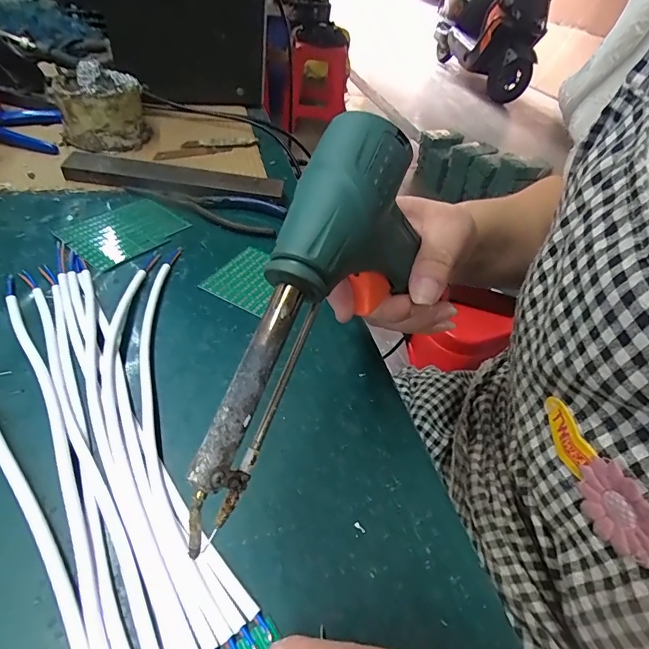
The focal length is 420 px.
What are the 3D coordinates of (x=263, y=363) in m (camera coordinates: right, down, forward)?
(-0.024, 0.015, 0.162)

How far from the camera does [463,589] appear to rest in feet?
0.662

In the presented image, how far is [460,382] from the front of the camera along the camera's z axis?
1.356 ft

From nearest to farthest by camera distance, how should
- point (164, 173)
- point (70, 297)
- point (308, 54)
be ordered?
point (70, 297)
point (164, 173)
point (308, 54)

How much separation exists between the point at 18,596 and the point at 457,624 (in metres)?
0.193

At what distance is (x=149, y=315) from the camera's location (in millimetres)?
301

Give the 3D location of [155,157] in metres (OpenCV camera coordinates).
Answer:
(-0.184, -0.181, 0.460)

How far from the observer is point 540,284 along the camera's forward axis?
0.227 metres

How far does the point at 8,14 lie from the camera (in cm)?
58.1

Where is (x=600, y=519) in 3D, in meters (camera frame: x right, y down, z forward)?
(0.117, 0.083, 0.180)

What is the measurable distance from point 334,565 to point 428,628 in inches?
1.91

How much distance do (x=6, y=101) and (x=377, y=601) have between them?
64.0 centimetres

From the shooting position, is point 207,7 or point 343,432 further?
point 207,7

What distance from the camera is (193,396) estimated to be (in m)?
0.264

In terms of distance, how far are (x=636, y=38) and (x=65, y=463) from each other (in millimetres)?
370

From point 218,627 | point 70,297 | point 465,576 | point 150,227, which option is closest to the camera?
point 218,627

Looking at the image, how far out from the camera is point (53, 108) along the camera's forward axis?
0.478 metres

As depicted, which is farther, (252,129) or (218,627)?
(252,129)

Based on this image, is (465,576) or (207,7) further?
(207,7)

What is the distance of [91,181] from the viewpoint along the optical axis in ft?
1.358

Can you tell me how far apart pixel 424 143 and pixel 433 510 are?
2300 mm

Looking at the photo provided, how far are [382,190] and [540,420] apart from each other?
14.0 centimetres

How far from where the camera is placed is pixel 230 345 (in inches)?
11.66
